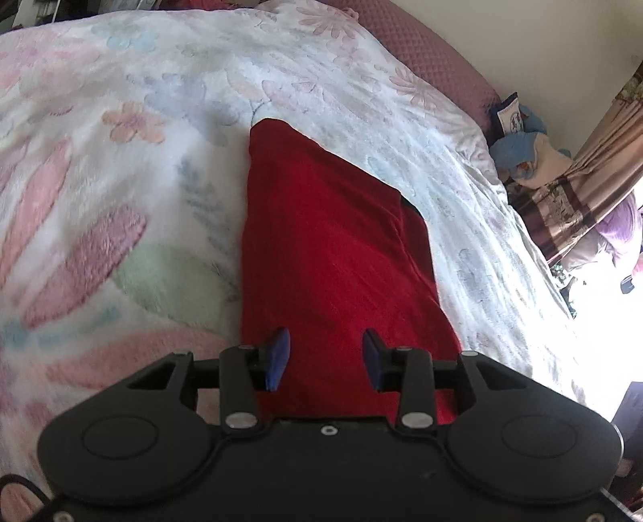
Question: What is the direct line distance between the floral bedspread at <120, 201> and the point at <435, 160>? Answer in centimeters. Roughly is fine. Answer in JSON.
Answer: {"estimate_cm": 88}

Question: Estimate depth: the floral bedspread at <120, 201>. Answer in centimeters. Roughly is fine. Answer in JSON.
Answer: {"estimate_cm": 17}

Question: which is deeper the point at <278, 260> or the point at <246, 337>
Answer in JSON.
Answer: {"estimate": "point at <278, 260>"}

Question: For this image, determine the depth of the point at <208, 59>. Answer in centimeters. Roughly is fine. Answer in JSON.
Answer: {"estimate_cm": 39}

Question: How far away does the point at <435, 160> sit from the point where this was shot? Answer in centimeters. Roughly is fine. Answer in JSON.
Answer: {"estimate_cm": 86}

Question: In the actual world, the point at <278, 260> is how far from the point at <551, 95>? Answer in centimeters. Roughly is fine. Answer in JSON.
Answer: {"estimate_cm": 252}

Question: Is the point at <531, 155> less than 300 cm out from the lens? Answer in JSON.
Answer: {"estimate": true}

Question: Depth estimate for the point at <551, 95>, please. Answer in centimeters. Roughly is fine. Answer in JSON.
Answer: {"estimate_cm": 155}

